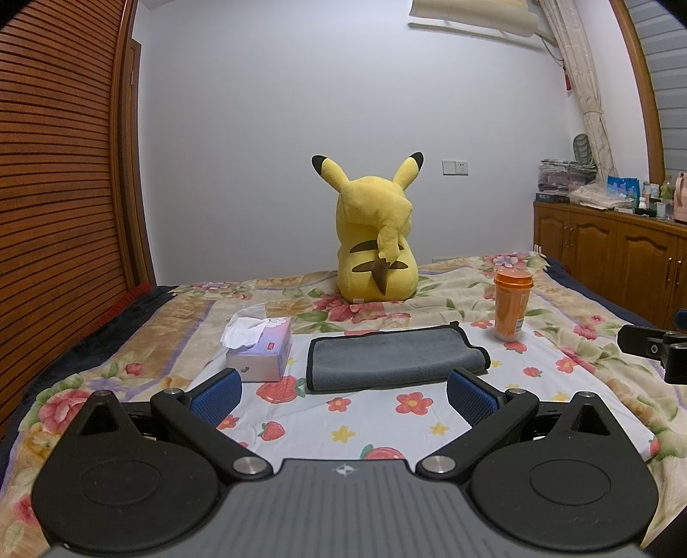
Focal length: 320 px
Query: Give me the range from the camera to the grey towel at column 395, row 358. Say it as you would aloud.
Result: Twenty-one inches.
Query: Find the distance between the point at column 566, row 385 and the camera. Say it as you would aloud.
Result: Sixteen inches.
Query: If I'm looking through this camera, how far away is the point at column 318, row 253? Say it as you would aloud.
Result: Seventy-five inches.
Query: Would the point at column 317, row 31 be farther from the viewpoint than the point at column 462, row 382?
Result: Yes.
Query: Of the point at column 417, row 213 and the point at column 93, row 375, which is a longer way from the camera?
Result: The point at column 417, row 213.
Query: Estimate how far from the lens the point at column 412, row 47 is. Say it as you would aloud.
Result: Fifty-nine inches.
Query: Could you work out the distance between the point at column 417, row 213 and the grey towel at column 395, row 358? Say it as you would aloud.
Result: Fifty-nine inches.
Query: Not the pixel distance, the real one: how far is the point at column 462, row 382 from the point at column 412, row 47? Say it as you would aloud.
Result: Eighty-four inches.
